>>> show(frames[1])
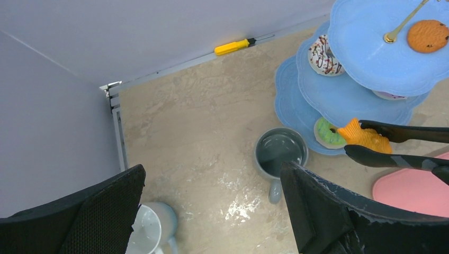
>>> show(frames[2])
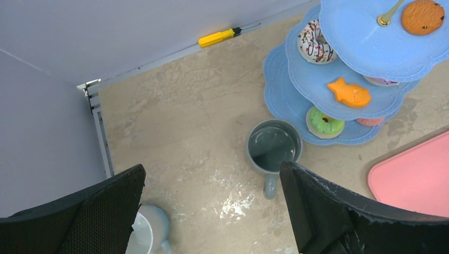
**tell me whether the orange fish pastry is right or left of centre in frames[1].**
Right

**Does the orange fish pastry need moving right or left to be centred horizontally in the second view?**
Left

